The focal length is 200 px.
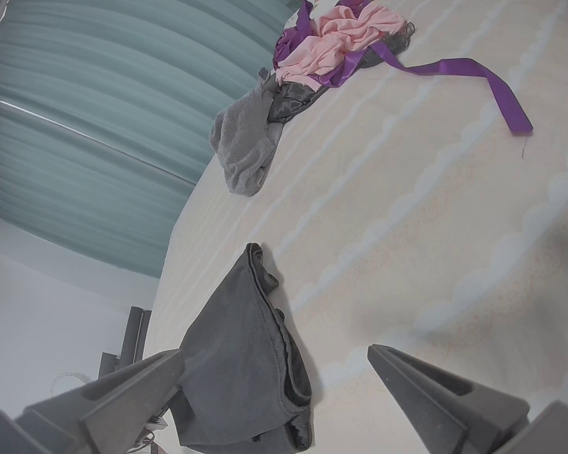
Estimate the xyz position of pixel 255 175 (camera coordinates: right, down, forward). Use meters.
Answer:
(-0.054, -0.097, 0.379)

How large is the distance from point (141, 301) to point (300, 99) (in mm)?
2719

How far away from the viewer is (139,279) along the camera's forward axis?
2.224 meters

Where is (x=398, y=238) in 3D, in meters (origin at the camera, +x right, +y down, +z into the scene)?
(0.084, 0.007, 0.139)

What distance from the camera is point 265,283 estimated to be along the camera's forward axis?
0.219 metres

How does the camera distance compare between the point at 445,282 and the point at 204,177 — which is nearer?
the point at 445,282

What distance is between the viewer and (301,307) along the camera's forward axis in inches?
7.21

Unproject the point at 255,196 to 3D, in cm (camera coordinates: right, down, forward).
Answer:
(-5.3, -5.8, 38.0)

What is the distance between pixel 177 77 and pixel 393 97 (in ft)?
5.021

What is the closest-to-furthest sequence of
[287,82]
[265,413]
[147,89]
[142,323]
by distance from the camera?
[265,413], [287,82], [147,89], [142,323]

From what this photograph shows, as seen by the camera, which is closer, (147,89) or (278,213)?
(278,213)

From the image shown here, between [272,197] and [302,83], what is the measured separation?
243 millimetres

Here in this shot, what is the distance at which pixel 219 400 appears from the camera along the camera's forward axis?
0.602ft

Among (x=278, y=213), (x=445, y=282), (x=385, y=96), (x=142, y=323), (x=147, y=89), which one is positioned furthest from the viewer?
(x=142, y=323)

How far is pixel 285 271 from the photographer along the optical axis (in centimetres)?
22.3

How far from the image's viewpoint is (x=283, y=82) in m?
0.389

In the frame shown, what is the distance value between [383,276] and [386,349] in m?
0.070

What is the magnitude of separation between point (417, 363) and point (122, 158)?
1996 millimetres

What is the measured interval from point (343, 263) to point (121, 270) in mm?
2942

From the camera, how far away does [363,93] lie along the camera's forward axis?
24.3cm

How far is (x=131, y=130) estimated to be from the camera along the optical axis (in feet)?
4.091

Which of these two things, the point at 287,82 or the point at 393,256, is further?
the point at 287,82

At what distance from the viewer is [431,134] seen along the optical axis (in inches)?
5.71
